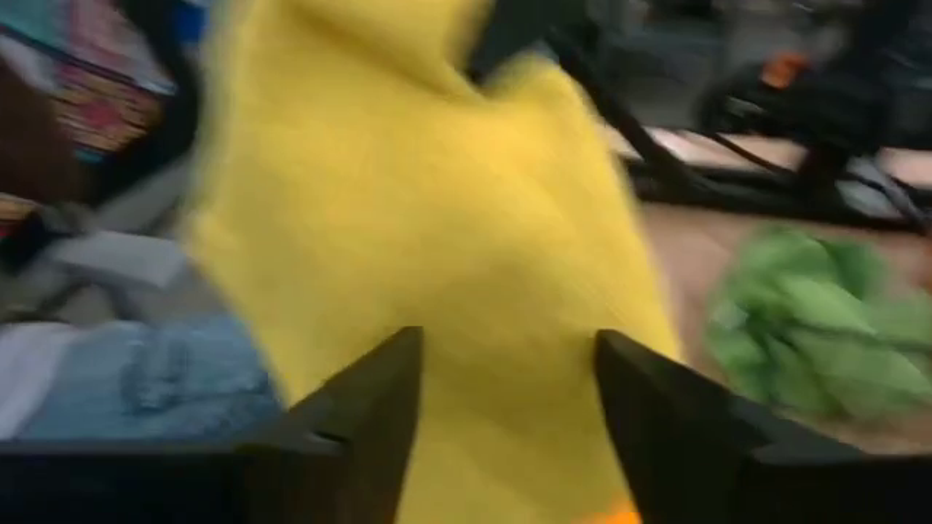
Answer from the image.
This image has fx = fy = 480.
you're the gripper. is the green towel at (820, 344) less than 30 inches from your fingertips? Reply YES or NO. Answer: YES
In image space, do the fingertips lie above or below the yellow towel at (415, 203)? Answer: below
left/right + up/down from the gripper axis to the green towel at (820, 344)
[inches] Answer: 9.3 inches right; 4.4 inches down
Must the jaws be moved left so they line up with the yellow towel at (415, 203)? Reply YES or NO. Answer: YES
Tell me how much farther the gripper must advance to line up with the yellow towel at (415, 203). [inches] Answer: 0.5 inches
